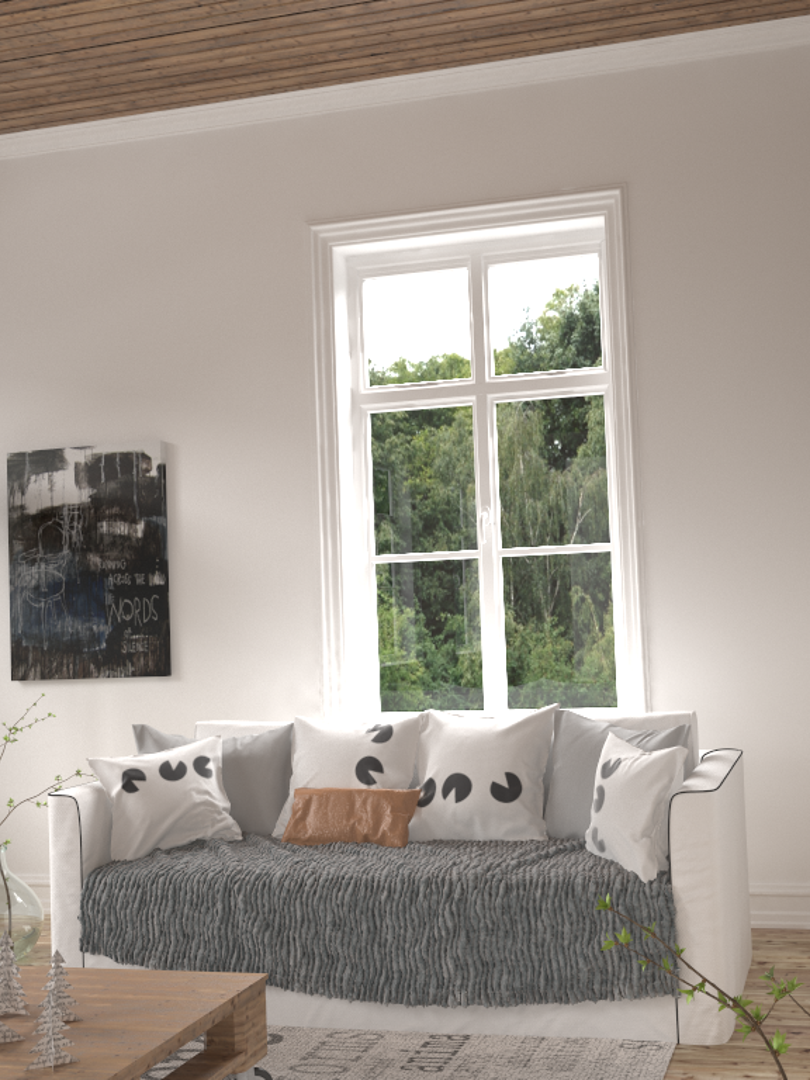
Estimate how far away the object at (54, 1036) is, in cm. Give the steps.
Endpoints: (50, 993), (50, 1068)
True size ≈ 14.0 cm
Size in the image = 1068 − 993 = 75 px
Focal length ≈ 1250 px
Distance = focal length × true size ÷ size in the image = 1250 × 14.0 ÷ 75 = 233.3 cm
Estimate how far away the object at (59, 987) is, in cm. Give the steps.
Endpoints: (53, 952), (73, 1022)
True size ≈ 15.1 cm
Size in the image = √((73 − 53)² + (1022 − 952)²) = 73 px
Distance = focal length × true size ÷ size in the image = 1250 × 15.1 ÷ 73 = 258.6 cm
